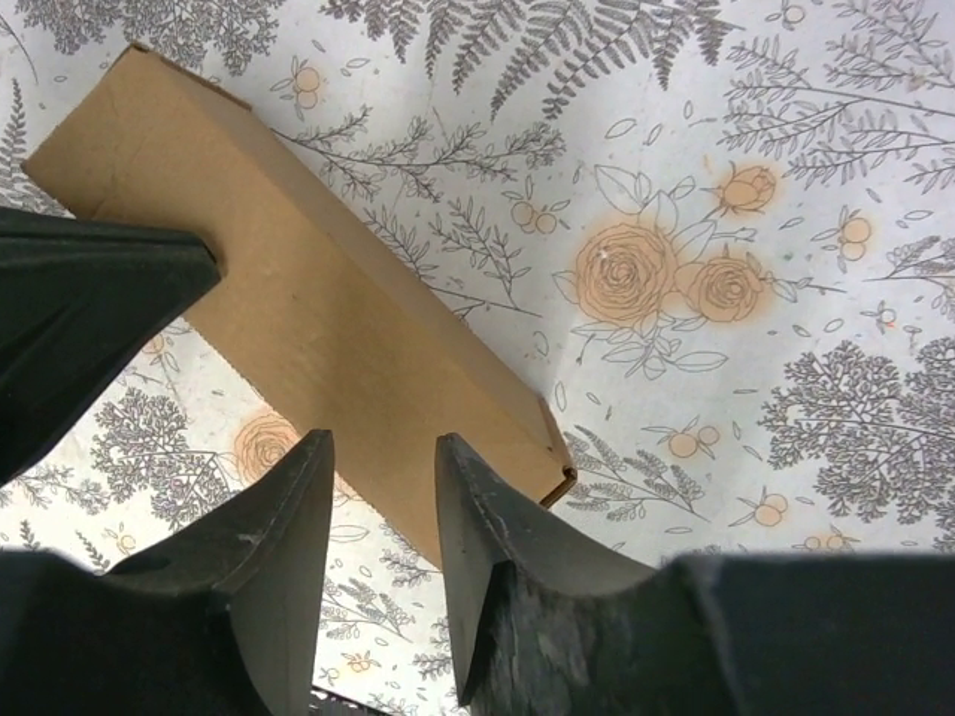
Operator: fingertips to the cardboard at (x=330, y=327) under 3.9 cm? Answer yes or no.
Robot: no
